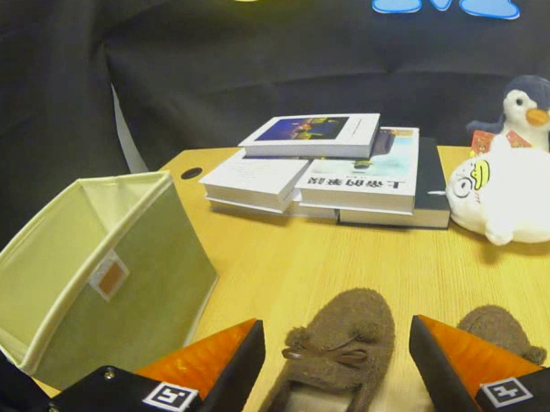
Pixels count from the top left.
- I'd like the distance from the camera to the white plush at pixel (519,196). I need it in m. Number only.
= 0.259
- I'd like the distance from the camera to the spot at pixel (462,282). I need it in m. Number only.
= 0.277
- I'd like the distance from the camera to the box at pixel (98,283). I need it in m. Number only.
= 0.197
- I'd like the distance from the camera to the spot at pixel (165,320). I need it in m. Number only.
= 0.275
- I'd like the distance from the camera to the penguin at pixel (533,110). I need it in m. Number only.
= 0.286
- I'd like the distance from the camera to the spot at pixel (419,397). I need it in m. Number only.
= 0.189
